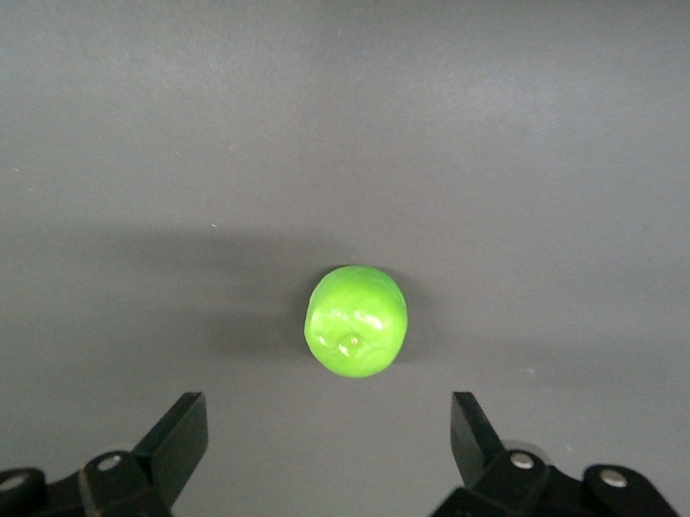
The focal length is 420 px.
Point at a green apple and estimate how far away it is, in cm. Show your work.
Pixel: (356, 325)
Endpoints: (343, 375), (370, 267)
Size in the image = sqrt((370 - 343)**2 + (375 - 267)**2) = 111 px
True size ~ 8.1 cm
Distance = focal length * true size / size in the image = 420 * 8.1 / 111 = 30.6 cm
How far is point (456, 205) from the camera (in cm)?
32.5
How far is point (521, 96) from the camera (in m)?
0.303
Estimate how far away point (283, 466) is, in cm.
39.4
